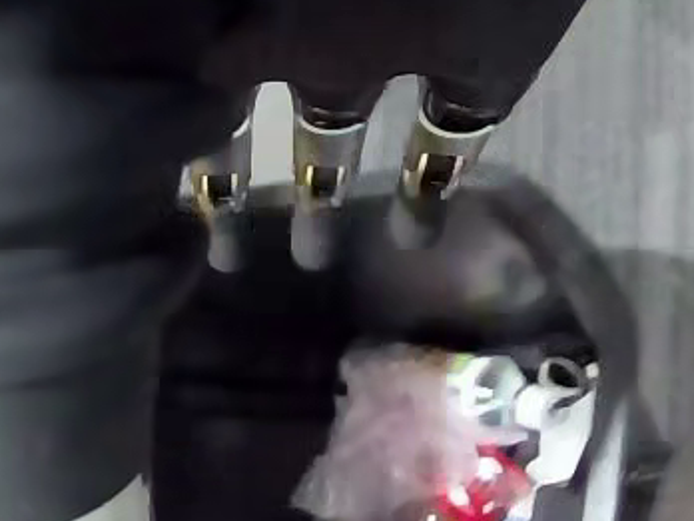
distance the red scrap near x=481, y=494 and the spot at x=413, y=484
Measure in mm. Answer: 48 millimetres
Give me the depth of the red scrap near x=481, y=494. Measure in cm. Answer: 44.0 centimetres
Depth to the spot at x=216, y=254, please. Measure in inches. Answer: 6.1 inches
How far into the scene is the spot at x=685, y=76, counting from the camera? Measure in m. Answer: 0.626 metres
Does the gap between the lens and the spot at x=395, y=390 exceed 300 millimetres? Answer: yes
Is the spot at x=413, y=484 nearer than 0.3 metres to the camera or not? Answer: no
